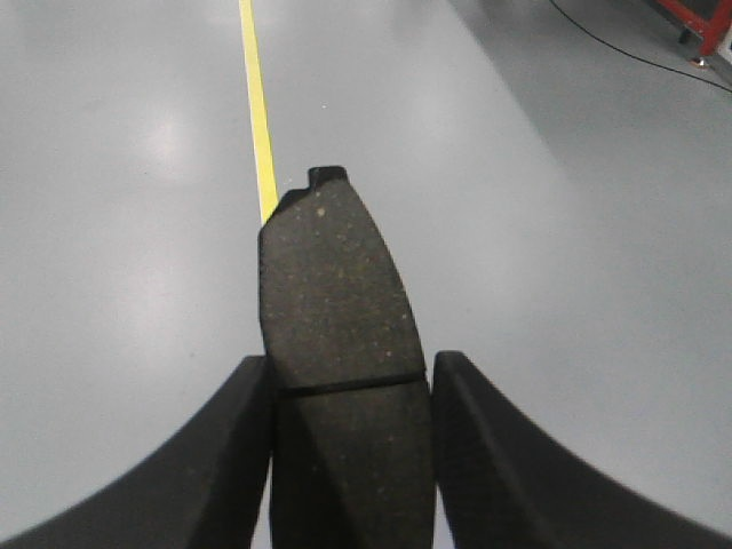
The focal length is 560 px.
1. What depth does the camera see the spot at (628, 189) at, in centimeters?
I'd say 177.2 centimeters.
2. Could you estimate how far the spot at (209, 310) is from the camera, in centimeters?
Close to 136.7 centimeters.
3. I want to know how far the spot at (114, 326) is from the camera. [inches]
Maybe 52.1 inches.
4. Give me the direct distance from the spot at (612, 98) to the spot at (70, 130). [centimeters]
That's roughly 193.0 centimeters.
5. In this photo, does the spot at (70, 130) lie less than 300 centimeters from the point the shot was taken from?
Yep.
